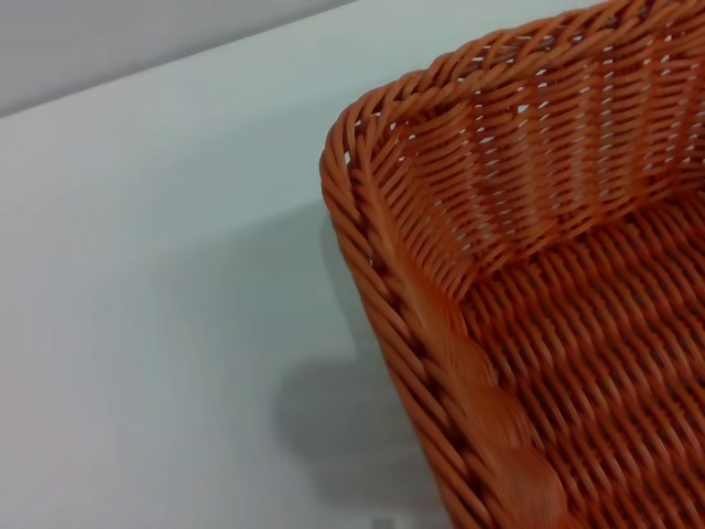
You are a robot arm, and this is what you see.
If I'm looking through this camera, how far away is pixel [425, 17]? That's 390 mm.
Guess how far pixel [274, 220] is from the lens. That's 328 mm.
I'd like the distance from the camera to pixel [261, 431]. About 283 mm from the camera.
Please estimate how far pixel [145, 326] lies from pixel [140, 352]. Just about 12 mm.
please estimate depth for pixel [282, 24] Approximately 396 mm.
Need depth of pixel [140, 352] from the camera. The depth is 301 mm.
